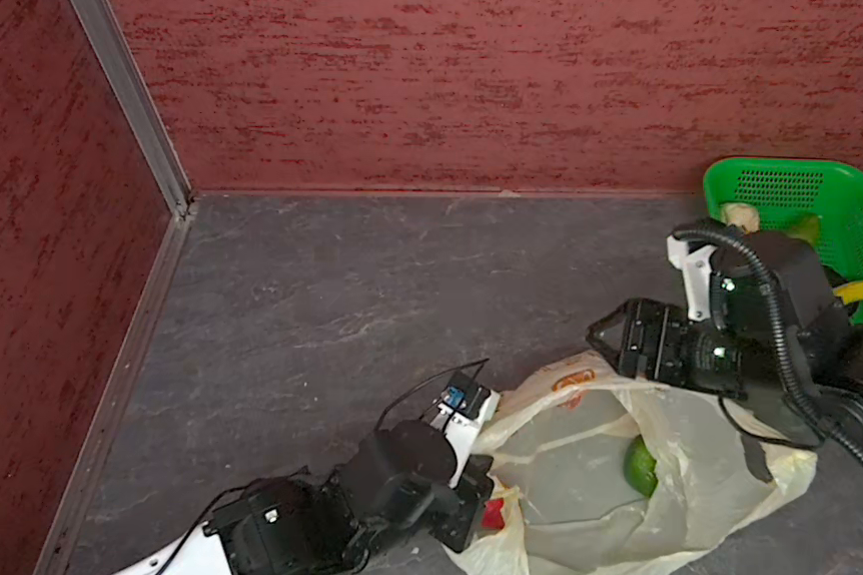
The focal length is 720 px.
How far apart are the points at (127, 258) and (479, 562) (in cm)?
76.4
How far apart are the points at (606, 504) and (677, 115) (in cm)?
60.6
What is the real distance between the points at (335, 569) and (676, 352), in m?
0.31
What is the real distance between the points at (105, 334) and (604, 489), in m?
0.74
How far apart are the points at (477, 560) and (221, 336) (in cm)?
57.4
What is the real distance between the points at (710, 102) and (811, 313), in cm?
70.7
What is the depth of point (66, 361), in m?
0.96
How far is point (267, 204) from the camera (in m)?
1.23
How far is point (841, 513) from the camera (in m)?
0.90
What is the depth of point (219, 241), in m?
1.18
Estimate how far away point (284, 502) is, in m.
0.52
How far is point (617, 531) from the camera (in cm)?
85.4
